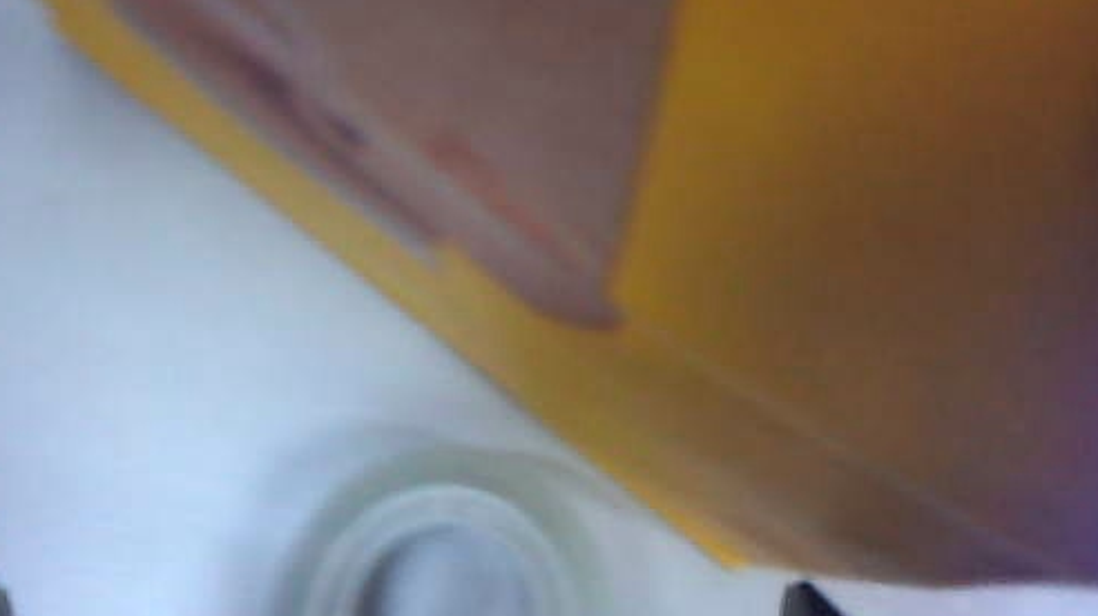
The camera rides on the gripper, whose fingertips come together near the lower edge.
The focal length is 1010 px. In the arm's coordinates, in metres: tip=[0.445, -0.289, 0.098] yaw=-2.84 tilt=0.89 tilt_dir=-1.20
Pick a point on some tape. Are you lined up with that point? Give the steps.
Tape: at (425, 612)
Spot straight below the gripper: (459, 597)
Error right in the image ≈ -0.006 m
Error up in the image ≈ -0.002 m
Image right, in the arm's axes = (cos(yaw), sin(yaw)) = (cos(-2.84), sin(-2.84)) = (-0.955, -0.297)
Image up, in the arm's axes = (-sin(yaw), cos(yaw)) = (0.297, -0.955)
Move = error right * image right + error up * image up = -0.006 * (-0.955, -0.297) + (-0.002) * (0.297, -0.955) = (0.005, 0.004) m
Target = tip + move = (0.445, -0.289) + (0.005, 0.004) = (0.450, -0.285) m
Distance to move = sqrt(0.005^2 + 0.004^2) = 0.006 m
Lined up (within 0.02 m)? 0.006 < 0.02, so yes
